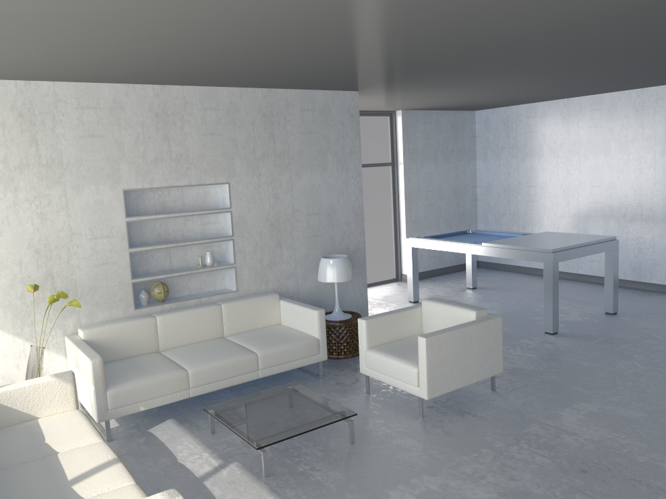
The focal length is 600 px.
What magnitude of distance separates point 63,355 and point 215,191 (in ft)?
6.18

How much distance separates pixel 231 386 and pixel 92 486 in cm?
223

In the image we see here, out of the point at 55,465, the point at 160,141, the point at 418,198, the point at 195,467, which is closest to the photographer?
the point at 55,465

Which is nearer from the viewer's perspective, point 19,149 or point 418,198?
point 19,149

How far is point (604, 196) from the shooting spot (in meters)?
7.82

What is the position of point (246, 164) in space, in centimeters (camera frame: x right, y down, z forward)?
(-78, -76, 536)

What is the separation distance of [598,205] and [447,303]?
4269 mm

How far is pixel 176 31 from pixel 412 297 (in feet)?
16.8

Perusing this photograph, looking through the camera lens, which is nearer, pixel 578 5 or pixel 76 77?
pixel 578 5

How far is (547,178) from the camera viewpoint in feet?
27.8

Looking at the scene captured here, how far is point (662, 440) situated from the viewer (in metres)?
3.68

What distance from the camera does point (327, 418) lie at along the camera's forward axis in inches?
149

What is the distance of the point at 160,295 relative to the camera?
199 inches

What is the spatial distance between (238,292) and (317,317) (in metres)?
0.89

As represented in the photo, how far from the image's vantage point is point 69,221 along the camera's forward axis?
455 cm

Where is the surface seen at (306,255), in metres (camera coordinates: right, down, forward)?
(-0.26, 0.06, 5.82)

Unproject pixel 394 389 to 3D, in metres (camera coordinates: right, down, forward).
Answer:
(0.49, 1.10, 4.72)

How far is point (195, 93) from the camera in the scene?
16.5 ft

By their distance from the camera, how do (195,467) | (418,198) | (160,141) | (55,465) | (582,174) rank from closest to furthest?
(55,465) → (195,467) → (160,141) → (582,174) → (418,198)

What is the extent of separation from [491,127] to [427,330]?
5276 millimetres

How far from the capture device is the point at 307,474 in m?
3.49

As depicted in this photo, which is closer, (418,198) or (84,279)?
(84,279)

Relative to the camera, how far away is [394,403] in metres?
4.45
